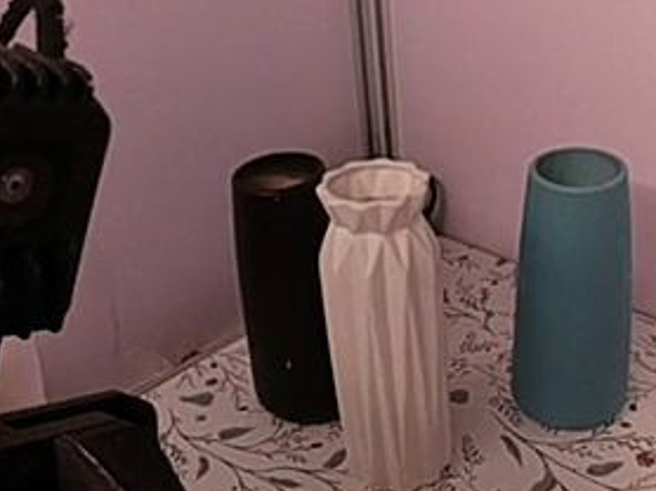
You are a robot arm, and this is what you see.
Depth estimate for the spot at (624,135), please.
The depth is 0.684 m.

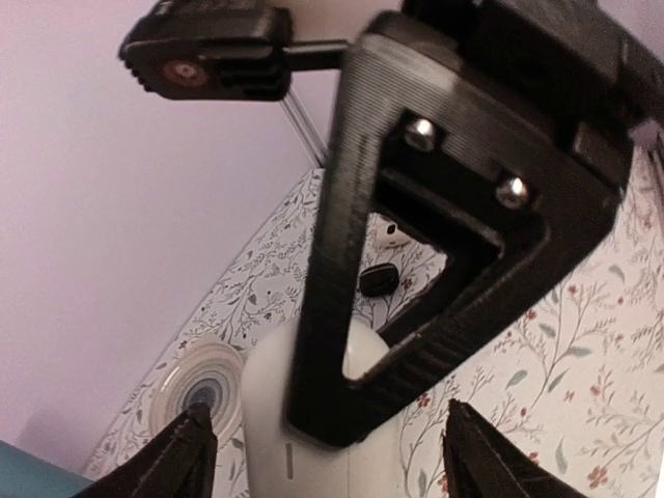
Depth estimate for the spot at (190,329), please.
The depth is 0.592 m.

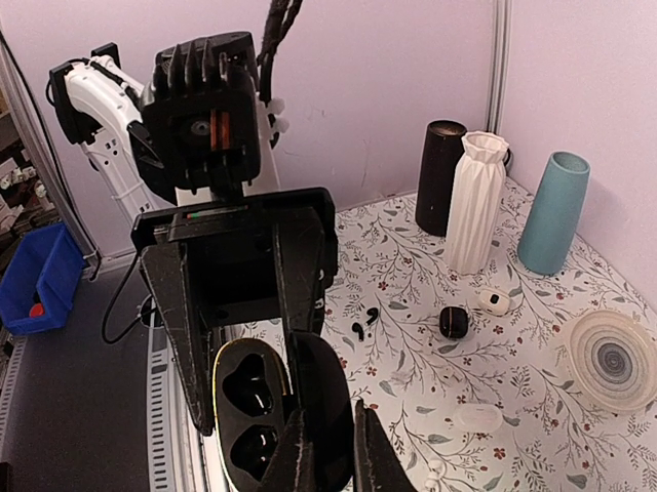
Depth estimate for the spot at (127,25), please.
The depth is 0.457 m.

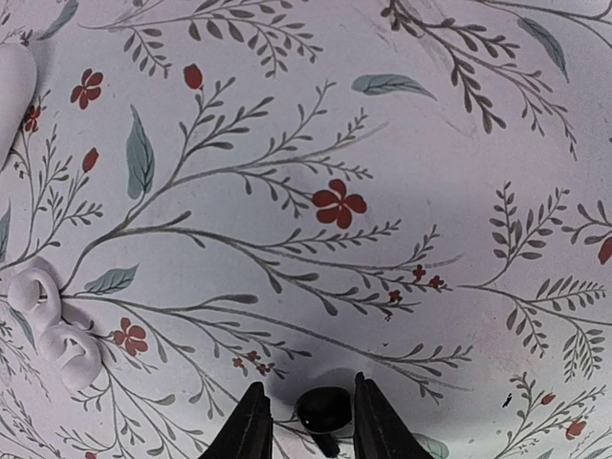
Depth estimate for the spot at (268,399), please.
The depth is 0.096 m.

